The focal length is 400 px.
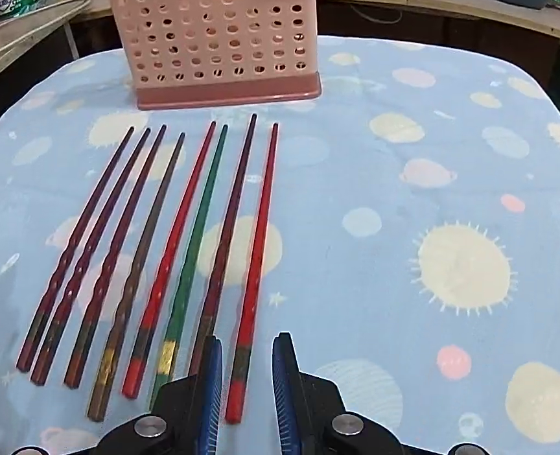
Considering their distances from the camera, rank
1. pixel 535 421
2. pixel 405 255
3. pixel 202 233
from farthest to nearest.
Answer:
pixel 202 233 → pixel 405 255 → pixel 535 421

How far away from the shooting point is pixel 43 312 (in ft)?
0.700

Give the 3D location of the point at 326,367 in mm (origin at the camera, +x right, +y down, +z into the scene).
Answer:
(24, 68, 189)

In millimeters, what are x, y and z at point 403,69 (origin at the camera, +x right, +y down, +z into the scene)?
(140, -177, 411)

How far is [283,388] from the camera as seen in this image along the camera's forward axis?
9.6 cm

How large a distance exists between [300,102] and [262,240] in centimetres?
17.4

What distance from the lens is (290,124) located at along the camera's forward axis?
33.6 centimetres

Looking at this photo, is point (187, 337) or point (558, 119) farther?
point (558, 119)

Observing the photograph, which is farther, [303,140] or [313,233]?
[303,140]

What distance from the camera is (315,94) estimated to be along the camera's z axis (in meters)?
0.369

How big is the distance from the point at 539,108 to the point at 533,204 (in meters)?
0.182

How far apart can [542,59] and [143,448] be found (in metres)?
0.941

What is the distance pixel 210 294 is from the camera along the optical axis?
21.7cm

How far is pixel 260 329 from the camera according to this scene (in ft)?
0.672

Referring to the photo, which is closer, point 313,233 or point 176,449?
point 176,449

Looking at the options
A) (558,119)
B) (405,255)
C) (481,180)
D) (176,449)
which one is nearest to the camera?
(176,449)

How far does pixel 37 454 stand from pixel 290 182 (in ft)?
0.796

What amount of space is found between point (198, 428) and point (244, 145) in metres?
0.262

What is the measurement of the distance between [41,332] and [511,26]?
87.3cm

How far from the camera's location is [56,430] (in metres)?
0.165

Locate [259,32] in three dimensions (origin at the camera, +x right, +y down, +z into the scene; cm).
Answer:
(-1.5, -17.0, 32.1)

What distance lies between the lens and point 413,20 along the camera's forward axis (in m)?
0.668

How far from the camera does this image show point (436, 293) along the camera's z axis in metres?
0.213
